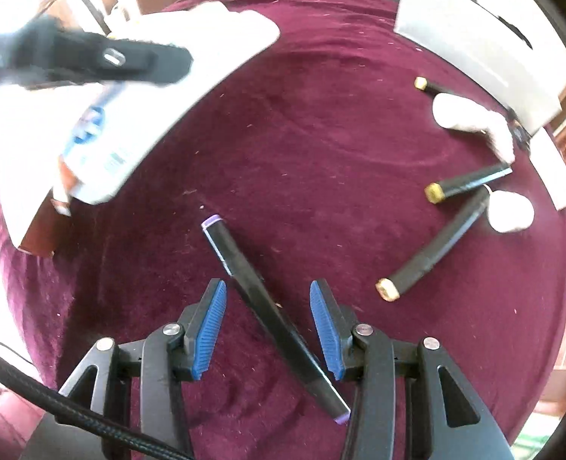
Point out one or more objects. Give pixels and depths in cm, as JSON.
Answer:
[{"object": "black purple-capped marker", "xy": [271, 312], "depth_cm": 11.0}]

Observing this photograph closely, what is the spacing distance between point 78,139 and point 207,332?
0.093 metres

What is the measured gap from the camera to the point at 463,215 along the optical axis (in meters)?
0.121

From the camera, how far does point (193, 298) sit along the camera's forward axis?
121mm

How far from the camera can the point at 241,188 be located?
0.141 metres

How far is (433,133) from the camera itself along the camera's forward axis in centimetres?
16.0

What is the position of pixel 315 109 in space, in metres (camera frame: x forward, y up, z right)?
(0.162, 0.093, 0.026)

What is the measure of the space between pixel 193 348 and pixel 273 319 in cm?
5.0

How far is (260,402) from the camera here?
0.104 meters

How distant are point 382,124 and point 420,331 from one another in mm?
151

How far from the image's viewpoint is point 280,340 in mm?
107

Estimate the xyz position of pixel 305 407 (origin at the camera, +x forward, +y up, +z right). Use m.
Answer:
(0.103, -0.099, 0.015)

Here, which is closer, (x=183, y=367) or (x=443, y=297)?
(x=183, y=367)

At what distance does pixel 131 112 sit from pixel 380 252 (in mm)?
146

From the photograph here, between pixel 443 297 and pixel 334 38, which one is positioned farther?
pixel 334 38

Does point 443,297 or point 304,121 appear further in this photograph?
point 304,121

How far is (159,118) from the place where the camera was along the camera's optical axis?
0.077 metres

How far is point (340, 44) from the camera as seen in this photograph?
0.197 meters
